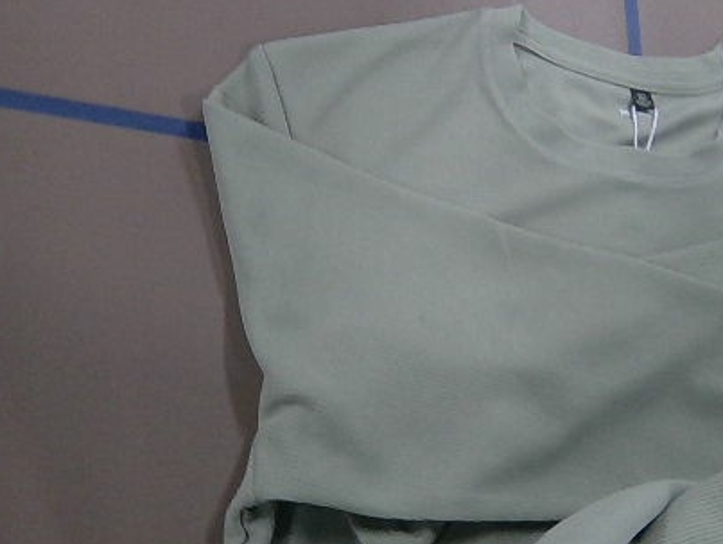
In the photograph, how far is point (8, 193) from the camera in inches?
16.03

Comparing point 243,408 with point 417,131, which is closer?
point 243,408

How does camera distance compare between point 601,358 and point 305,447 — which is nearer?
point 305,447

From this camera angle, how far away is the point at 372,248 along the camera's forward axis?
43.9 cm

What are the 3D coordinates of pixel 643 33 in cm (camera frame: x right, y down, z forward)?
(18.6, -15.8, 53.9)

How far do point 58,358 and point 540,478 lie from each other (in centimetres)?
24.2

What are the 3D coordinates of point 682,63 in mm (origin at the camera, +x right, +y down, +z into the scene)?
(211, -138, 536)

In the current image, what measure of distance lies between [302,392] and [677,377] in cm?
21.8

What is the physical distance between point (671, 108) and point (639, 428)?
0.21m

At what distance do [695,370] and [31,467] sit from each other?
350 mm

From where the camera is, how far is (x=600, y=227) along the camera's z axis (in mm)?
480

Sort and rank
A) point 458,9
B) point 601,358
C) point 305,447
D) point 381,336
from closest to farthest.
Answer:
point 305,447 < point 381,336 < point 601,358 < point 458,9

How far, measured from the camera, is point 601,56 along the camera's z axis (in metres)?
0.52

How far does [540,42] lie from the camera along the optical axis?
512 millimetres

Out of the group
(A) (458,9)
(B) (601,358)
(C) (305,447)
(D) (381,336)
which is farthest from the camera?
(A) (458,9)

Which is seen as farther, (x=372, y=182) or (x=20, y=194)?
(x=372, y=182)

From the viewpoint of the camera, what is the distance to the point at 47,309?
0.40 meters

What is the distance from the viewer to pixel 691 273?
48.9 cm

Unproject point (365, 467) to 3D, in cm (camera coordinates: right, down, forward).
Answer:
(0.2, 9.5, 40.6)

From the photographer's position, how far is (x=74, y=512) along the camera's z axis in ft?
1.22

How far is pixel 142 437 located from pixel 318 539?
0.09m

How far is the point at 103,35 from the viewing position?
44.3cm

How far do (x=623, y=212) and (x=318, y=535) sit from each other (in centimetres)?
25.5
